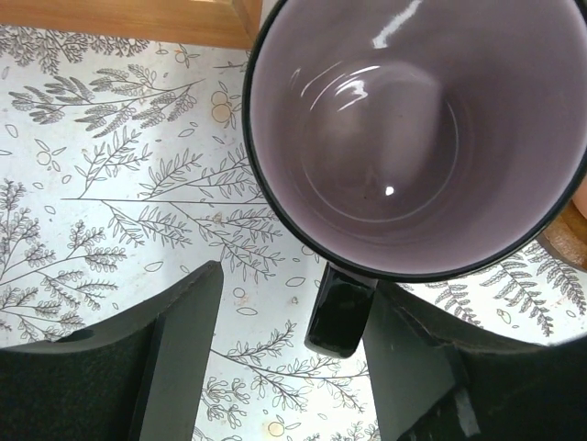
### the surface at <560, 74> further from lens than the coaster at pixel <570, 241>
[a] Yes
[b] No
b

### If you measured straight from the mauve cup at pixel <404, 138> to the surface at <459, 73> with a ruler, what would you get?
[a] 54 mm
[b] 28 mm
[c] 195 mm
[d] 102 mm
b

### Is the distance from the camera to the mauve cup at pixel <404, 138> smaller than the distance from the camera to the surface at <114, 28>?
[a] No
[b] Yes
b

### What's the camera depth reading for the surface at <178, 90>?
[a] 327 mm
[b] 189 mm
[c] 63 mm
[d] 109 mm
b

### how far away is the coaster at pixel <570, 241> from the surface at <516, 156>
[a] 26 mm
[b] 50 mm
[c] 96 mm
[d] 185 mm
c

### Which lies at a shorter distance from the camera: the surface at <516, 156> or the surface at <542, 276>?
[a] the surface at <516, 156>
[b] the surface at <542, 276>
a

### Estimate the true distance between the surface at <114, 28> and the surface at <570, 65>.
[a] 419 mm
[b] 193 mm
b

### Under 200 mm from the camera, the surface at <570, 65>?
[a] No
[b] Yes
b

